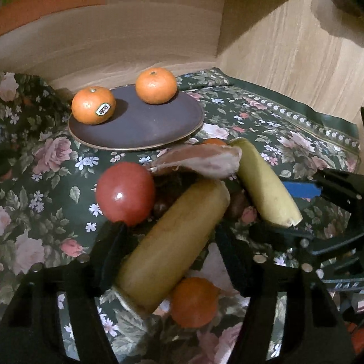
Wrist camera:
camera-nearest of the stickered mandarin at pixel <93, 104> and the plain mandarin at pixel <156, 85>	stickered mandarin
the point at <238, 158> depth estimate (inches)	4.1
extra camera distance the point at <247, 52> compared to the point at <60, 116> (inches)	3.7
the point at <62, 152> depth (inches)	6.8
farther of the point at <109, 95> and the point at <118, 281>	point at <109, 95>
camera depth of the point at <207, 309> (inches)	3.1
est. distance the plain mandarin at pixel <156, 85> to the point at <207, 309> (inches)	10.5
